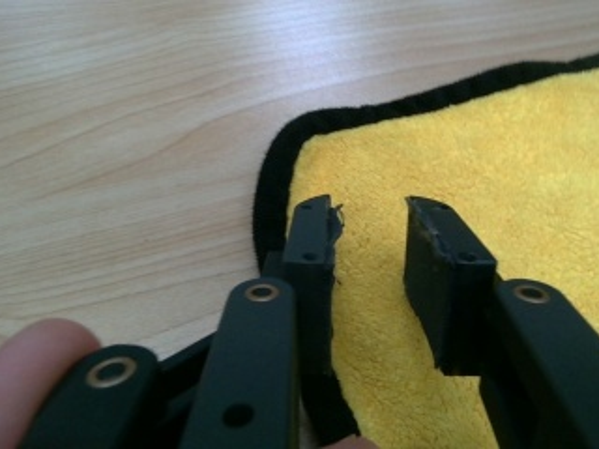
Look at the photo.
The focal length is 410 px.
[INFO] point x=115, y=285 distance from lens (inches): 4.7
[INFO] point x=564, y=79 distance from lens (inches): 6.0
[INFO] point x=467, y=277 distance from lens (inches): 2.8
